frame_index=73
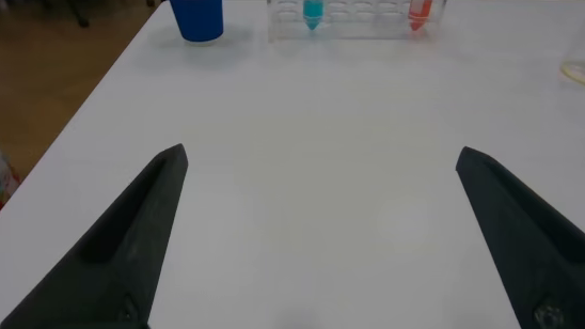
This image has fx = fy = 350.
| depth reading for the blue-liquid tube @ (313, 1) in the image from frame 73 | 17.9 in. |
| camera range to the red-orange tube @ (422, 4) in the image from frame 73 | 18.0 in. |
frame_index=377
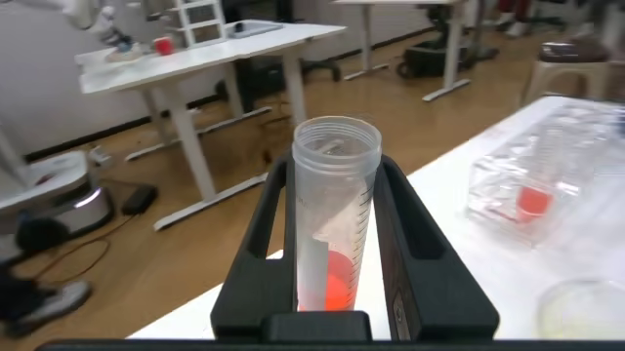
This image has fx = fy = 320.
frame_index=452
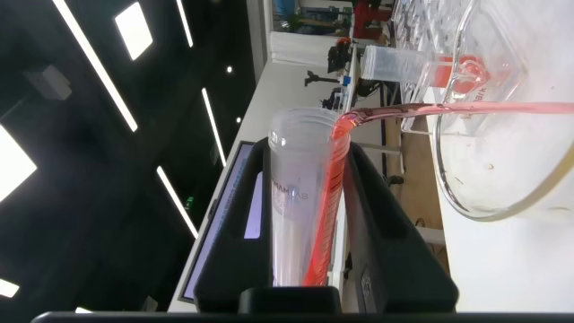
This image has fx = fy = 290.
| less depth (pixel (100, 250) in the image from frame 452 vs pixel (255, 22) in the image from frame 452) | Pixel (100, 250) in the image from frame 452. |
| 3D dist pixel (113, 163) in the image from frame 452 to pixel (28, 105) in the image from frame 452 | 46.5 in. |
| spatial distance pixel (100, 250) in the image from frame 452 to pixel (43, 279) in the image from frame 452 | 26.5 in. |
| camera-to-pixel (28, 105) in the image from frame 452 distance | 113.9 in. |
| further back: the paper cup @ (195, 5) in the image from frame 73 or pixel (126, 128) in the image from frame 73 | The paper cup @ (195, 5) in the image from frame 73. |
